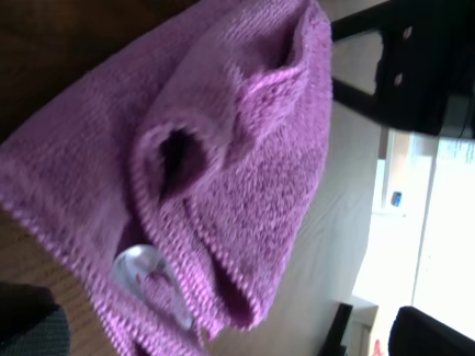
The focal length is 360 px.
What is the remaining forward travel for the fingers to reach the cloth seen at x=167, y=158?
1.2 cm.
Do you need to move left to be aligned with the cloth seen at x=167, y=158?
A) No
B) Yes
B)
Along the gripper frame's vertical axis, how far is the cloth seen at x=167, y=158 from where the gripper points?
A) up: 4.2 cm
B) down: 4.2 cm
A)
